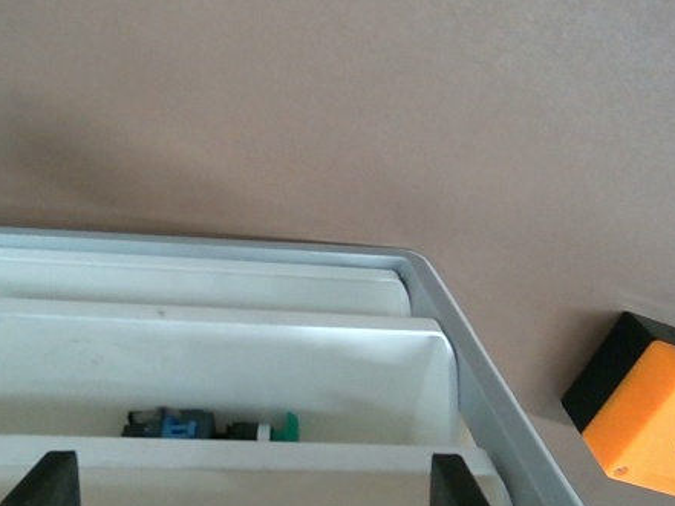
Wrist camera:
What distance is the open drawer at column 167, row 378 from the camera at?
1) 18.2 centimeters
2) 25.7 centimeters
2) 25.7 centimeters
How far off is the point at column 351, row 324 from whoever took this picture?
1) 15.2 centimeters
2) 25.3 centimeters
2) 25.3 centimeters
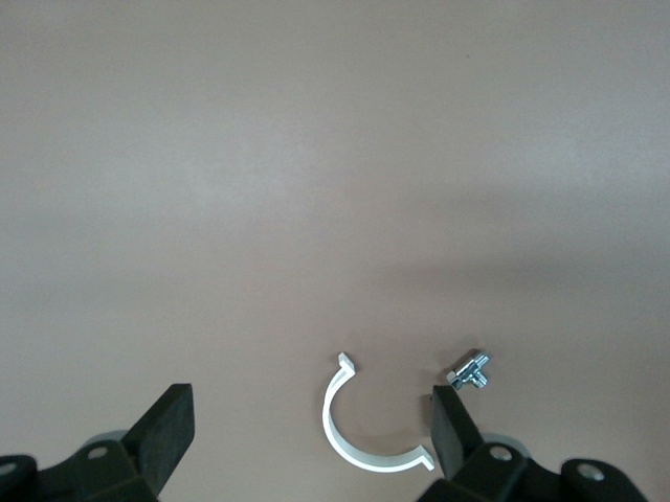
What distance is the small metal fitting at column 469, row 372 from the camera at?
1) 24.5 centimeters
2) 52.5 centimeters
2) 52.5 centimeters
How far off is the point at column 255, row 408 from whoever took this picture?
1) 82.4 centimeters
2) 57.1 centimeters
2) 57.1 centimeters
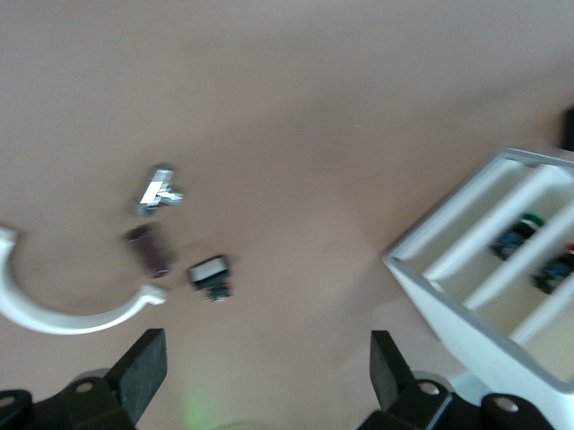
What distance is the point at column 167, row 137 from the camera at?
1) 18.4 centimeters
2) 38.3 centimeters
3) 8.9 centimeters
2) 38.3 centimeters
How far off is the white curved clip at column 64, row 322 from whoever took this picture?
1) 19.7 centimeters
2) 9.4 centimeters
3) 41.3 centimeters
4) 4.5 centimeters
3) 41.3 centimeters
